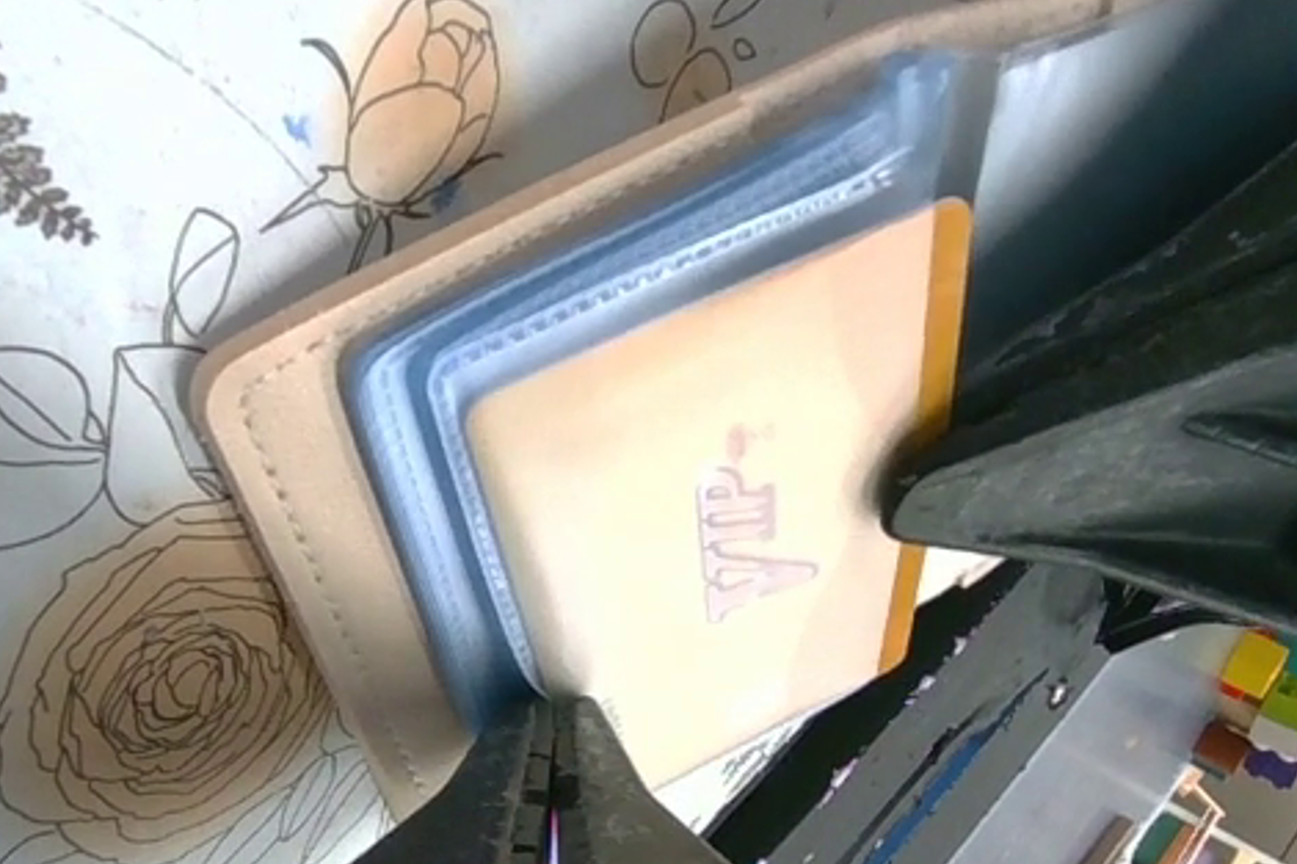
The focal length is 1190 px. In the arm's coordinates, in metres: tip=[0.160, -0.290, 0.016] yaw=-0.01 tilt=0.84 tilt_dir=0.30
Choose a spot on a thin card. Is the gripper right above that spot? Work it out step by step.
Thin card: pixel (685, 531)
Going straight down, the gripper lands at: (507, 692)
Gap right in the picture ≈ 0.011 m
Gap up in the picture ≈ 0.029 m
Picture right, in the arm's axes = (cos(yaw), sin(yaw)) = (cos(-0.01), sin(-0.01)) = (1.000, -0.010)
Picture up, in the arm's axes = (-sin(yaw), cos(yaw)) = (0.010, 1.000)
Move = gap right × picture right + gap up × picture up = 0.011 × (1.000, -0.010) + 0.029 × (0.010, 1.000) = (0.011, 0.029) m
Goal = tip + move = (0.160, -0.290) + (0.011, 0.029) = (0.171, -0.261) m
Length of the move = √(0.011² + 0.029²) = 0.031 m
Lined up (within 0.02 m)? 0.031 ≥ 0.02, so no
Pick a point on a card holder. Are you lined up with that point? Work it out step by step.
Card holder: pixel (291, 489)
Going straight down, the gripper lands at: (507, 692)
Gap right in the picture ≈ -0.029 m
Gap up in the picture ≈ 0.047 m
Picture right, in the arm's axes = (cos(yaw), sin(yaw)) = (cos(-0.01), sin(-0.01)) = (1.000, -0.010)
Picture up, in the arm's axes = (-sin(yaw), cos(yaw)) = (0.010, 1.000)
Move = gap right × picture right + gap up × picture up = -0.029 × (1.000, -0.010) + 0.047 × (0.010, 1.000) = (-0.029, 0.047) m
Goal = tip + move = (0.160, -0.290) + (-0.029, 0.047) = (0.131, -0.243) m
Length of the move = √((-0.029)² + 0.047²) = 0.055 m
Lined up (within 0.02 m)? 0.055 ≥ 0.02, so no
